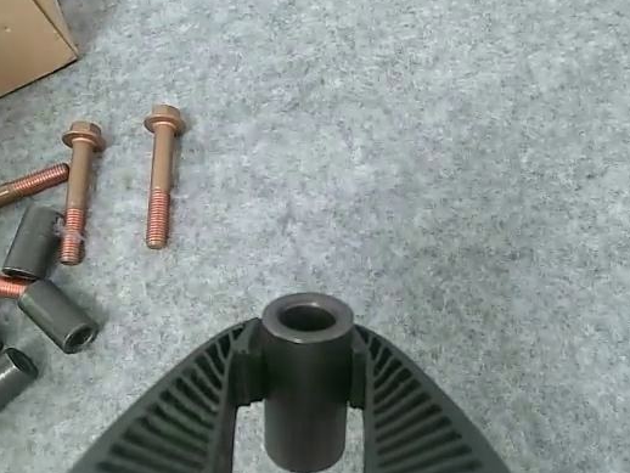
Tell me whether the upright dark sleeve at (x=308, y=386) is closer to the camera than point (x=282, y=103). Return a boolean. True
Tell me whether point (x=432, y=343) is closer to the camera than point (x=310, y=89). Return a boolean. True
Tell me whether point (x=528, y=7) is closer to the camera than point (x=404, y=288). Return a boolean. False
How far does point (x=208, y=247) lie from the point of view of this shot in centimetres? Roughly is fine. The range from the camera to point (x=208, y=247) is 27 cm.
